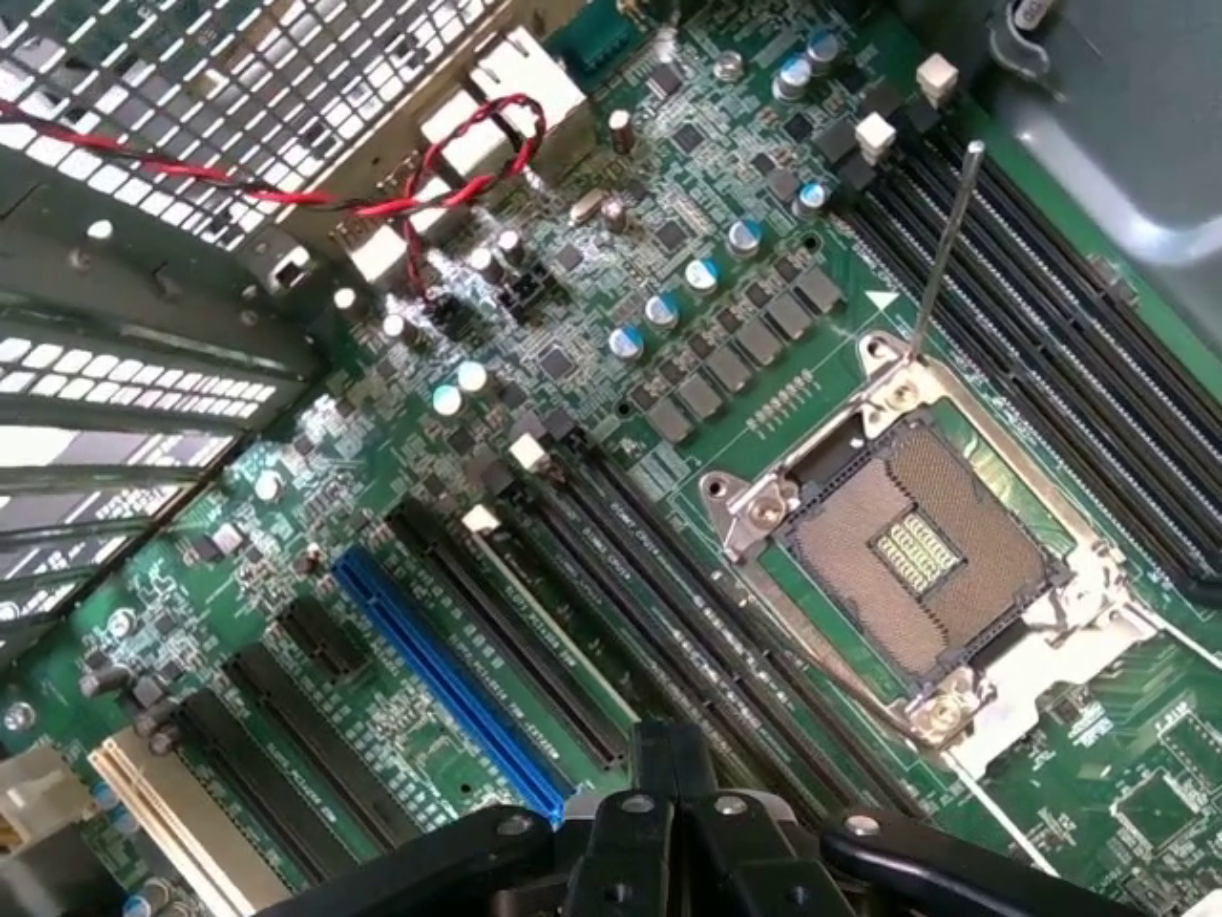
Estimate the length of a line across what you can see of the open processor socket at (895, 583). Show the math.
Physical size ≈ 7.8 cm
Edge pixels: (811, 658), (1034, 461)
Size in the image = √((1034 - 811)² + (658 - 461)²) = 298 px
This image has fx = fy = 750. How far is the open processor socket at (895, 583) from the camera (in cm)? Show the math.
Depth = focal length × physical size / size in the image = 750 × 7.8 / 298 = 19.6 cm
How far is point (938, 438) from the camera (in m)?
0.20
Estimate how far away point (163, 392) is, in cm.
15.8
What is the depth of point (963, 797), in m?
0.20
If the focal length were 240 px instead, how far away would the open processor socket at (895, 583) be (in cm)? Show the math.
Depth = focal length × physical size / size in the image = 240 × 7.8 / 298 = 6.3 cm
